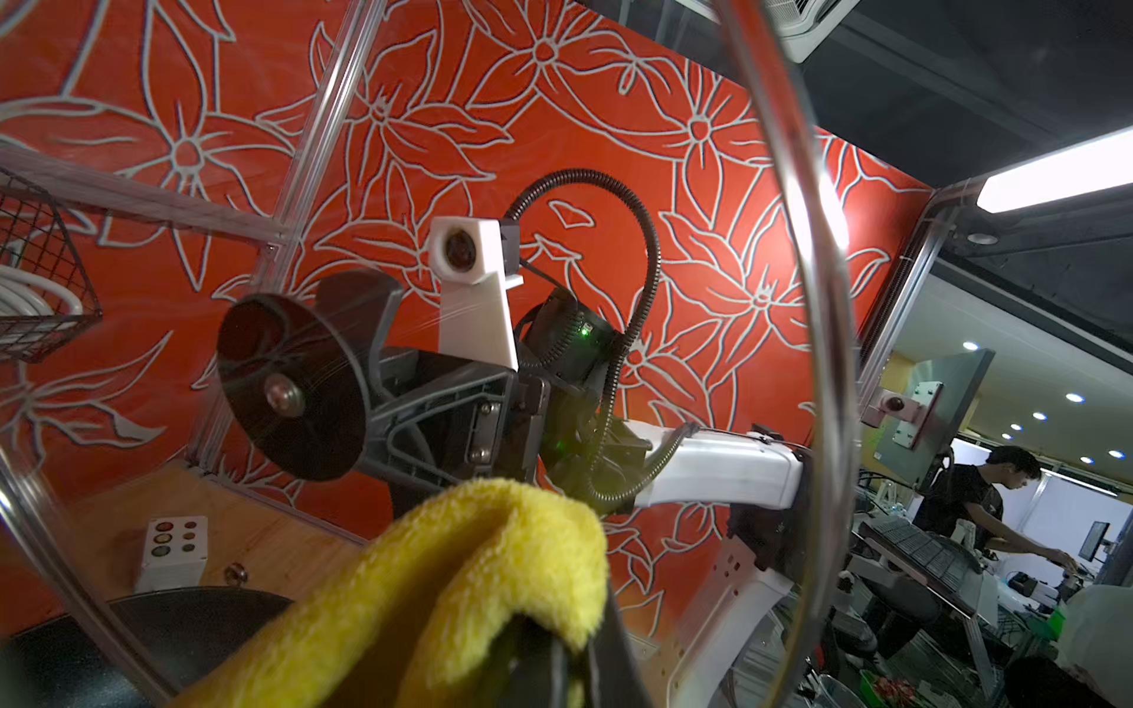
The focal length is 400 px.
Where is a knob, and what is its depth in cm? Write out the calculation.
Pixel: (288, 392)
Opposite edges: (267, 376), (299, 414)
Size in pixels = √((299 - 267)² + (414 - 376)²) = 50 px
Real size ≈ 1.5 cm
Distance = focal length · real size / size in pixels = 400 · 1.5 / 50 = 12.0 cm
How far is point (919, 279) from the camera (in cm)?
65.8
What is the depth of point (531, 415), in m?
0.227
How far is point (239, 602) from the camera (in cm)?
40.9
